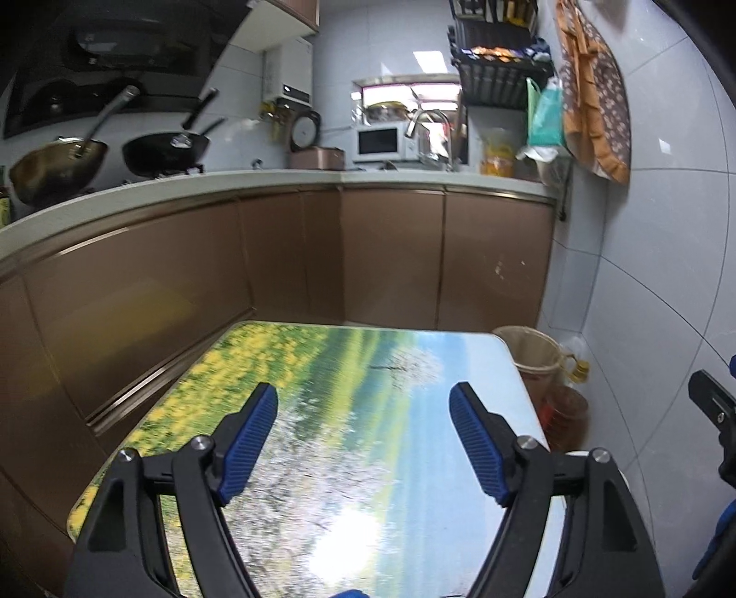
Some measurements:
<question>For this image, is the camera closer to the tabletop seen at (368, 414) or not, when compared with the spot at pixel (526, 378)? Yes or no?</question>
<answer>Yes</answer>
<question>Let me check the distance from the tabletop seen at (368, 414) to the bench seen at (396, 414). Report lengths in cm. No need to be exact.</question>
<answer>4 cm</answer>
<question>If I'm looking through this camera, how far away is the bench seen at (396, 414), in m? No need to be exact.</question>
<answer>0.37 m</answer>
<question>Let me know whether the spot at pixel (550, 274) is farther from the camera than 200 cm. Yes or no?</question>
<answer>No</answer>
